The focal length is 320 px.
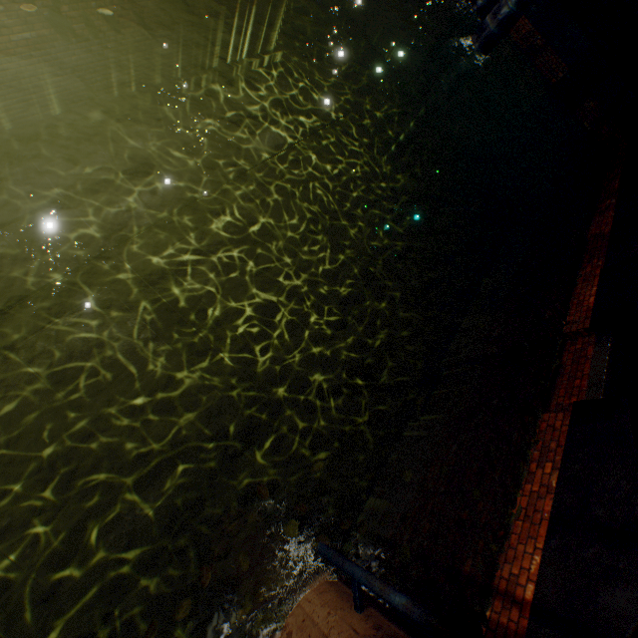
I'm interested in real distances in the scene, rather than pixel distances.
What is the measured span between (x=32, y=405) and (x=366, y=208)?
997 cm

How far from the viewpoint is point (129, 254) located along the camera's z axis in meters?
6.94

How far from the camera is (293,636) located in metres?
2.46

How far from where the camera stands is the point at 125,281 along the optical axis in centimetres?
673

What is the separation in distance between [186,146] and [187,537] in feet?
28.5

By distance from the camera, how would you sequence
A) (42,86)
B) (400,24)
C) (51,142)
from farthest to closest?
(400,24) → (51,142) → (42,86)

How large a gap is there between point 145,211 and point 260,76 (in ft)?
19.1

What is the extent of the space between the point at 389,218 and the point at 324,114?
14.0 ft

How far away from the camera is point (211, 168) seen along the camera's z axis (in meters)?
8.38

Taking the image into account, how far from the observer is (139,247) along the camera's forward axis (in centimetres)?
707

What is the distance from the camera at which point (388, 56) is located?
40.3ft

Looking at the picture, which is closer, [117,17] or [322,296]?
[117,17]

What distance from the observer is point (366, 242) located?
10219 millimetres

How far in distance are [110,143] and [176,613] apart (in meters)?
8.42

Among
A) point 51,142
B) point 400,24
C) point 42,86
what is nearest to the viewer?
point 42,86

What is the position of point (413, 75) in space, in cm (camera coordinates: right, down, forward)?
(334, -863, 1130)

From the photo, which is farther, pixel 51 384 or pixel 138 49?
pixel 138 49

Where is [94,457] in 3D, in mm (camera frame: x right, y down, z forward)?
(-4035, 2479, 5727)

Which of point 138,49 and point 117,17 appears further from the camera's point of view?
point 138,49

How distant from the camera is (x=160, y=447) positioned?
619 centimetres

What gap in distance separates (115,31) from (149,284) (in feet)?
15.5

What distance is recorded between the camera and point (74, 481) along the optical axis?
5508 mm

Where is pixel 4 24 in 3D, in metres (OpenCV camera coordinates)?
(-4.68, -4.38, 4.74)
